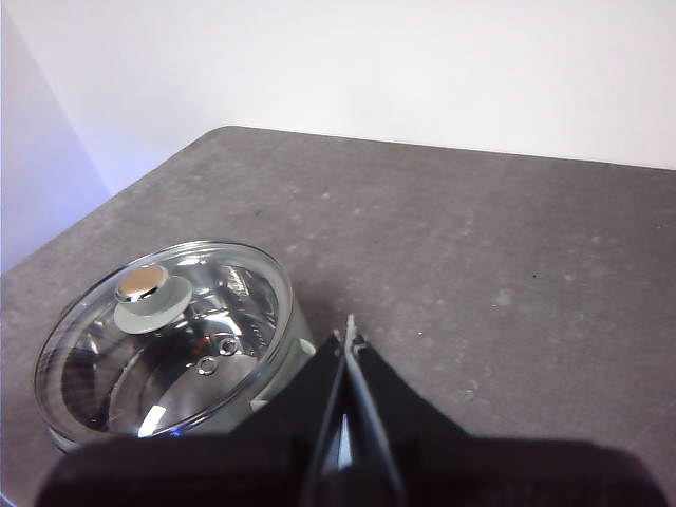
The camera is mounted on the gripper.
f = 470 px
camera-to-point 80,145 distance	57.8 inches
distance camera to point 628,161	28.6 inches
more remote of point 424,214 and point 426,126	point 426,126
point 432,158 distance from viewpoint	33.1 inches
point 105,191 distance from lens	62.0 inches
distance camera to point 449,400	19.0 inches
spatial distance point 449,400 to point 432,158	18.9 inches
